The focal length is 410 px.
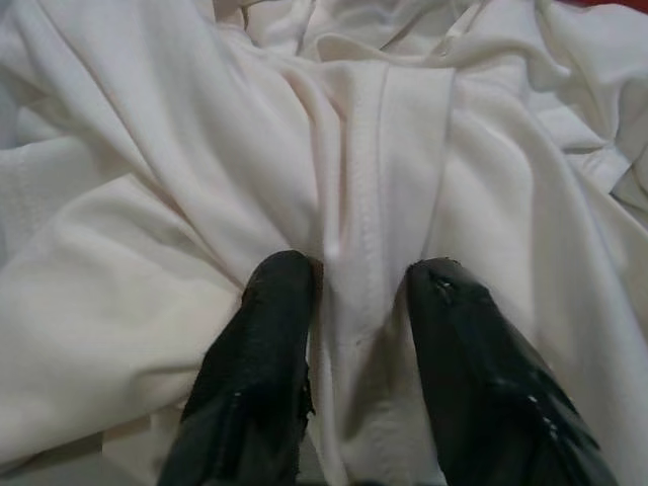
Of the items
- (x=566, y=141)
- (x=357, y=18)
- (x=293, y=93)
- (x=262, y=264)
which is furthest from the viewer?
(x=357, y=18)

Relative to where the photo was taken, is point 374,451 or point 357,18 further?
point 357,18

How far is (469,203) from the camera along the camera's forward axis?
0.333ft

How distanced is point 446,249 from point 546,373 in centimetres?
4.5

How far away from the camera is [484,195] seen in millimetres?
102

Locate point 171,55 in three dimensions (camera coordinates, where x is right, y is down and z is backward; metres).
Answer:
(-0.043, -0.053, -0.113)

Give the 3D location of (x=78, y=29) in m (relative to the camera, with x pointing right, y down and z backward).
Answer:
(-0.072, -0.062, -0.118)

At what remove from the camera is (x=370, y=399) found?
3.81 inches

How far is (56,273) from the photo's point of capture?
102 millimetres

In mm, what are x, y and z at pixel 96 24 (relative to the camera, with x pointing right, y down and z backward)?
(-67, -64, -119)

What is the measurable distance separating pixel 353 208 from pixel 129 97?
70 mm

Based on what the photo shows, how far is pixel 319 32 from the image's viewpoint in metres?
0.187

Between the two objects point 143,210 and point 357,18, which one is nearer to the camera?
point 143,210

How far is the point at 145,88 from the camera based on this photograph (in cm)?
11.2

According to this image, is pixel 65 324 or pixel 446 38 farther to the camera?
pixel 446 38

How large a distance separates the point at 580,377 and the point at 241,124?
0.318 ft

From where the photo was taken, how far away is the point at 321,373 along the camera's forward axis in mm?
96

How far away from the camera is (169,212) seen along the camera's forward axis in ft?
0.345

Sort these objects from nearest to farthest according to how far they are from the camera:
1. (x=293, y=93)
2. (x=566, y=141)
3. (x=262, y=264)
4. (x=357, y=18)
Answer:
(x=262, y=264) → (x=293, y=93) → (x=566, y=141) → (x=357, y=18)

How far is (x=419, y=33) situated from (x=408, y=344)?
0.140 meters

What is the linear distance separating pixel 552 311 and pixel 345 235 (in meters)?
0.051

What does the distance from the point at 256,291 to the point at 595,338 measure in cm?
7.0

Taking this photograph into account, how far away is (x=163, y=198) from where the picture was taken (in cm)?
10.7
